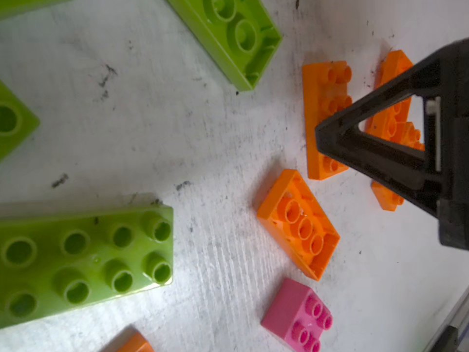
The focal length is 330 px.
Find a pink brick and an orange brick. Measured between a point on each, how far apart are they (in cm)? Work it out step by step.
Pink brick: at (299, 318), depth ≈ 18.3 cm
Orange brick: at (293, 216), depth ≈ 18.2 cm
Difference in the image plane ≈ 5.4 cm
Depth difference = 18.3 − 18.2 = 0.1 cm
Straight-line distance = √(difference in the image plane² + depth difference²) = √(5.4² + 0.1²) = 5.4 cm
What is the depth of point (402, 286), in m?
0.310
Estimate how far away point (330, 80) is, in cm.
18.6
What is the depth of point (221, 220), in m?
0.163
